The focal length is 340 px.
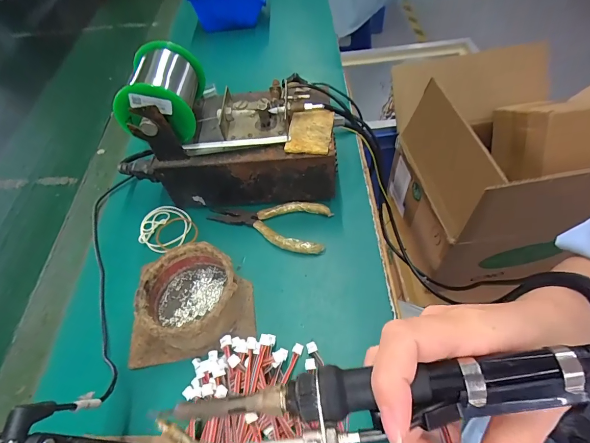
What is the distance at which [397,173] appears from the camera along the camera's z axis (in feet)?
2.898

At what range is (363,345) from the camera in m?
0.284

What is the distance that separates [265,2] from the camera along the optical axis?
593 millimetres

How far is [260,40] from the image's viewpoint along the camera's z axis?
2.172ft

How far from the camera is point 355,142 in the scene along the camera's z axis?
43.0cm

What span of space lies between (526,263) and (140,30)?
0.936 meters

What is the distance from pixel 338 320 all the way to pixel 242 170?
168 millimetres

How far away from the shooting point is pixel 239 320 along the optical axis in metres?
0.303

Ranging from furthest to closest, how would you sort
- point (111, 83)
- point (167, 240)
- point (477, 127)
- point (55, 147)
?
1. point (477, 127)
2. point (111, 83)
3. point (55, 147)
4. point (167, 240)

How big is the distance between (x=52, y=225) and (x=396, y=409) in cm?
41.3

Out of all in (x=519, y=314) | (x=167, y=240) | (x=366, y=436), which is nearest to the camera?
(x=366, y=436)

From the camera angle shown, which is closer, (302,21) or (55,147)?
(55,147)

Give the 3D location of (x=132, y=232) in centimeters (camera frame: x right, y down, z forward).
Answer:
(-17.6, 1.2, 37.2)

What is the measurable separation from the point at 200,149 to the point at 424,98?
0.529 m

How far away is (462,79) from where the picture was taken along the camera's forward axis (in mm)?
1026

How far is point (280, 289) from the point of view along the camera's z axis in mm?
322

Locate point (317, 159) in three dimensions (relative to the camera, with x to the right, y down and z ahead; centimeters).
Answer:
(2.1, -5.8, 32.2)

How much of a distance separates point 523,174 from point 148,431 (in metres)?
0.834

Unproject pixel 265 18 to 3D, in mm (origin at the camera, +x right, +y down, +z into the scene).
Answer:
(-53, -362, 609)

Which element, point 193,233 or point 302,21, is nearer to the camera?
point 193,233

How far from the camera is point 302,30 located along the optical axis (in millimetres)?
614

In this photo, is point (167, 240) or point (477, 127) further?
point (477, 127)

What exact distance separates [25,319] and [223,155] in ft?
0.806
